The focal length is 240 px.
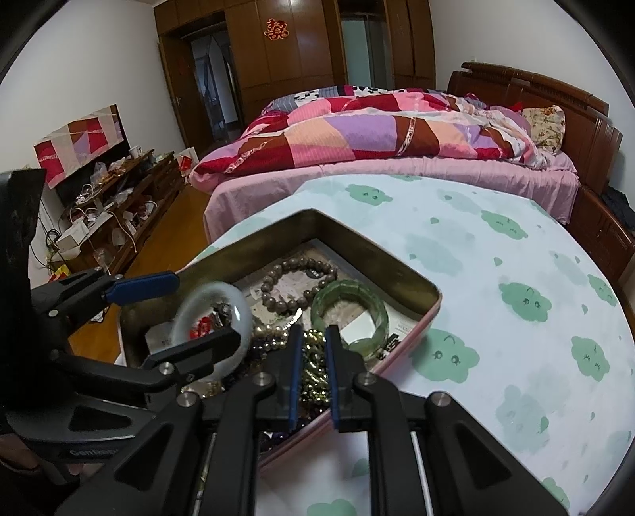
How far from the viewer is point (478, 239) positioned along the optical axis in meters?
0.23

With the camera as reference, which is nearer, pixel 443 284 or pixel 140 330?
pixel 140 330

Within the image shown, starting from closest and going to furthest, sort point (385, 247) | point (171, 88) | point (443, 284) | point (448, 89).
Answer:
point (443, 284) → point (385, 247) → point (448, 89) → point (171, 88)

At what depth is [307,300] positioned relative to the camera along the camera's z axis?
0.643 feet

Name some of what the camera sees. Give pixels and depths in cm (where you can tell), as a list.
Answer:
- brown bead bracelet (274, 284)
- gold bead strand (314, 357)
- metal tin (381, 260): 17.9 cm
- green jade segment bracelet (349, 314)
- pale white-grey jade bangle (242, 314)
- patchwork quilt (377, 135): 72.7 cm

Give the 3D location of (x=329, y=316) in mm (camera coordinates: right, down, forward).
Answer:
(15, 35, 188)

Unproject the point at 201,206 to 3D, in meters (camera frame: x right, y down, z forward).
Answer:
(-0.839, -0.499, 1.704)

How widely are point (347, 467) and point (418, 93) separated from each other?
146.0 centimetres

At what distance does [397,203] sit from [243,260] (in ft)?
0.66

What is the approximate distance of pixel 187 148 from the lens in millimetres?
2420

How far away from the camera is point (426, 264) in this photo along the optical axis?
0.21 m

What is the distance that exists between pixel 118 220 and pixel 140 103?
156.2 centimetres

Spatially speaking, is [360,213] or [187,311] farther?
[360,213]

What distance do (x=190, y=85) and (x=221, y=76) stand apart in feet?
3.37

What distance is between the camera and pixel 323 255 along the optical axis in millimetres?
232

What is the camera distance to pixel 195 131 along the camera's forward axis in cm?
280.4

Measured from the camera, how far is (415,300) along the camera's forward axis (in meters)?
0.17

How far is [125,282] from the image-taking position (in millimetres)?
130
